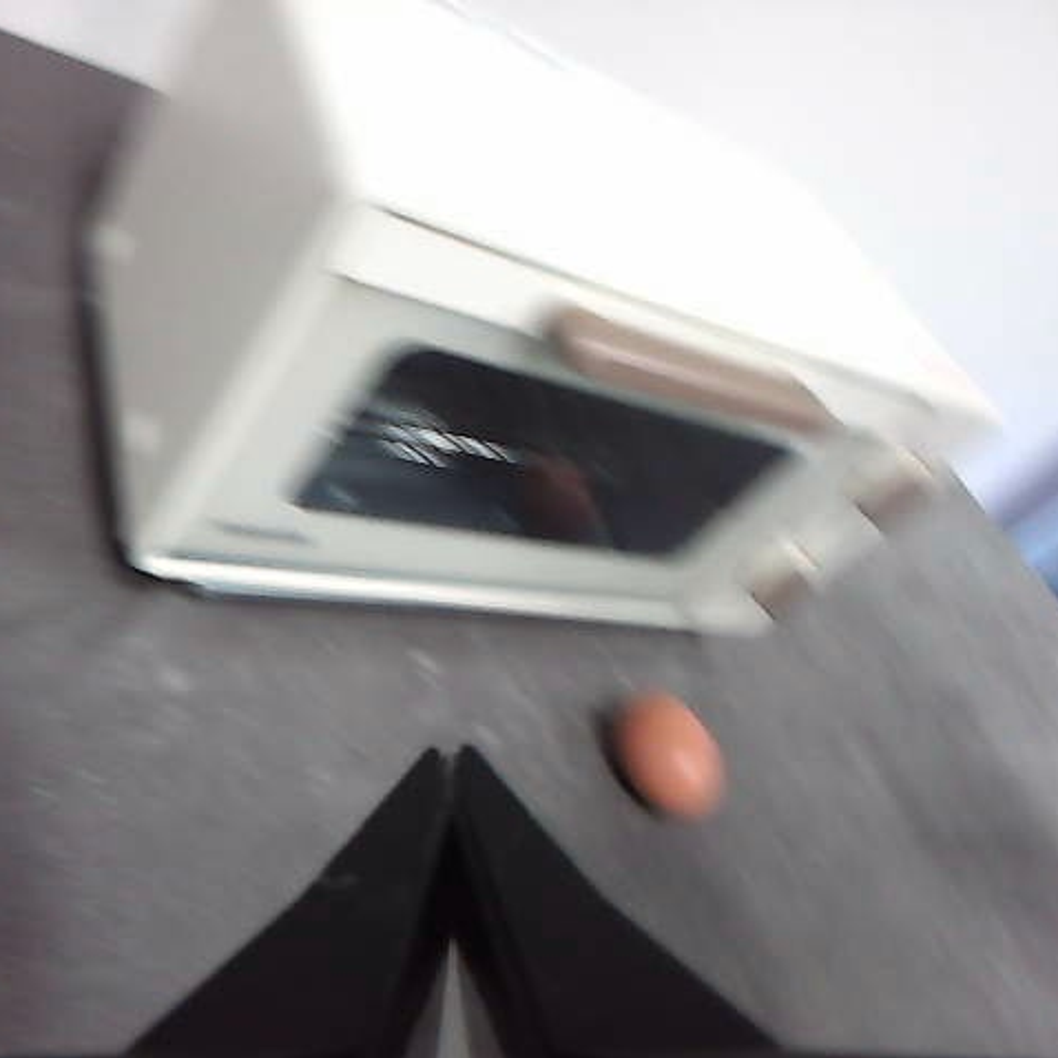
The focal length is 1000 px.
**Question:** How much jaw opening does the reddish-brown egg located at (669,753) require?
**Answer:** 6.1 centimetres

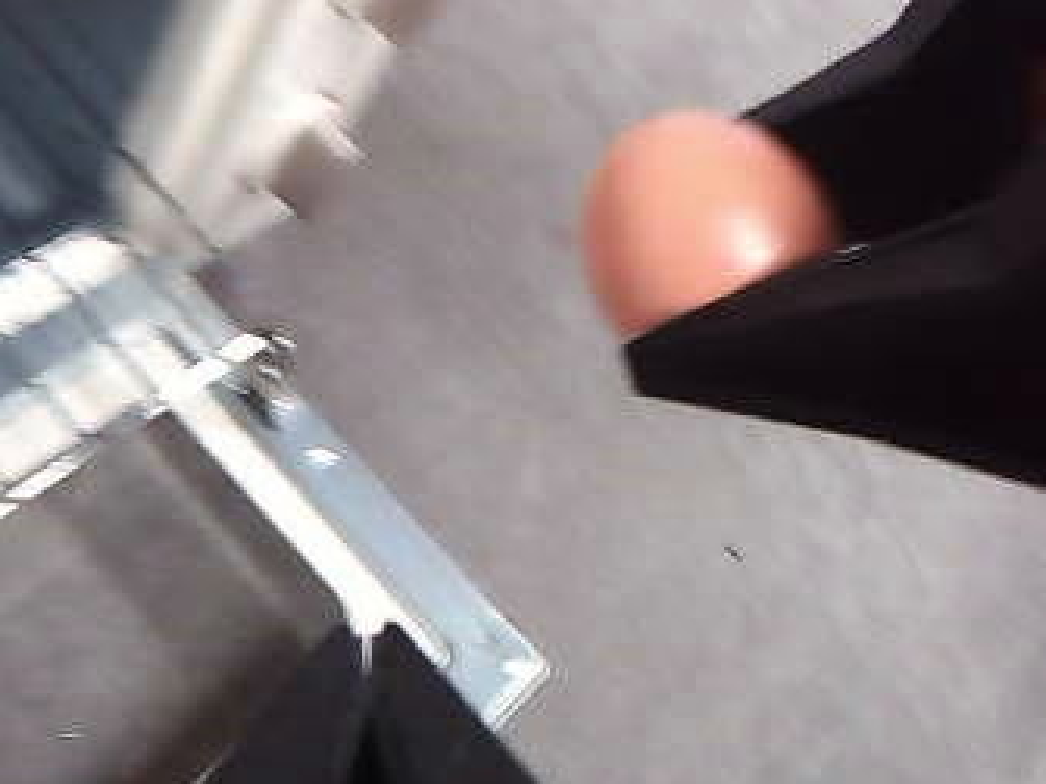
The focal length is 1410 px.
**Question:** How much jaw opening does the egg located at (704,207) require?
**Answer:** 3.8 centimetres

